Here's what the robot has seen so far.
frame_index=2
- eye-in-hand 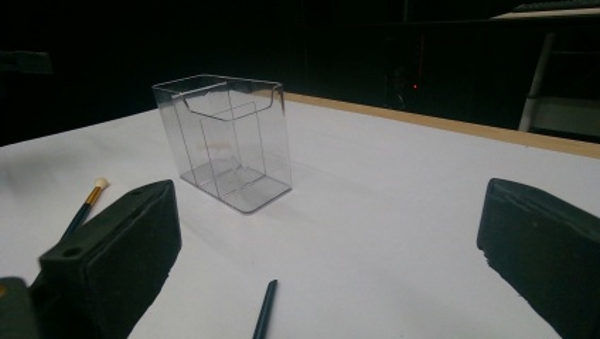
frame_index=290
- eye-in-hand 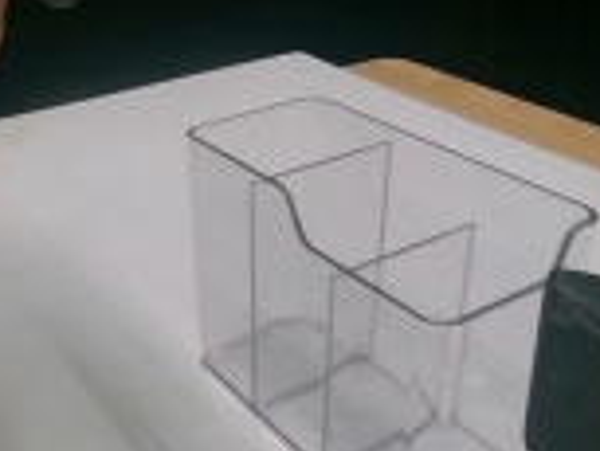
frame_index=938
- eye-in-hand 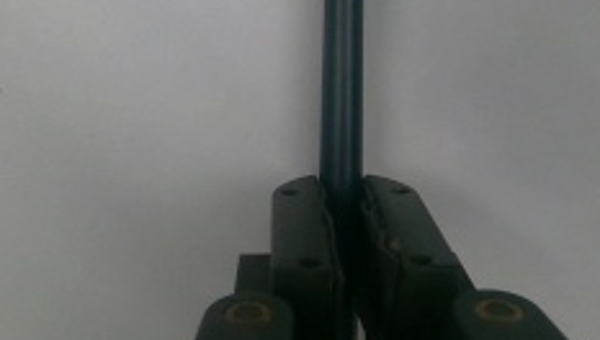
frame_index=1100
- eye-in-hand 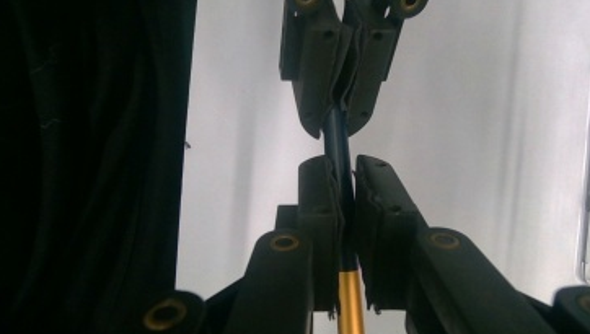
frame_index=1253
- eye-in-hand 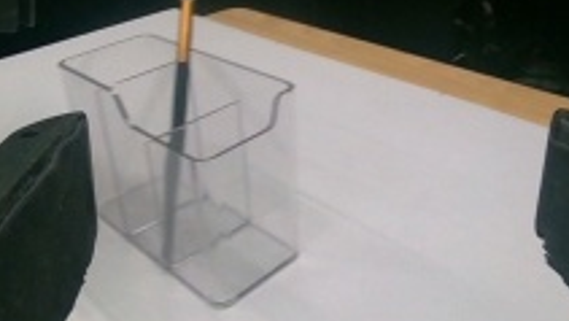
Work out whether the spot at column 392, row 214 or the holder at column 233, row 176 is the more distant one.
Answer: the spot at column 392, row 214
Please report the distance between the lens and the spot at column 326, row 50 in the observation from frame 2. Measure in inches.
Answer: 61.3 inches
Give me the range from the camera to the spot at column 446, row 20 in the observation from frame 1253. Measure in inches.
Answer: 66.1 inches
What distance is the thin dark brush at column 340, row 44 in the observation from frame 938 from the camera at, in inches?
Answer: 3.9 inches
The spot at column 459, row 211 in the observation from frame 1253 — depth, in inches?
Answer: 14.1 inches
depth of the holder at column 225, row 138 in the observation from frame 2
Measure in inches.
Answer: 9.3 inches
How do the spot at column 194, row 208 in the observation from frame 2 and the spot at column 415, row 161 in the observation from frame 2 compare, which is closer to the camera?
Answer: the spot at column 194, row 208 in the observation from frame 2
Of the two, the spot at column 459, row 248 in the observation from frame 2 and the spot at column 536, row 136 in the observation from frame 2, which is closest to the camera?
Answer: the spot at column 459, row 248 in the observation from frame 2
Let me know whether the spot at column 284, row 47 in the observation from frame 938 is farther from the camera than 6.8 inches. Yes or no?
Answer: no
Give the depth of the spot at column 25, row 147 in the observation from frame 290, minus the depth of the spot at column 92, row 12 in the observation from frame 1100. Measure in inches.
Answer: 13.2 inches
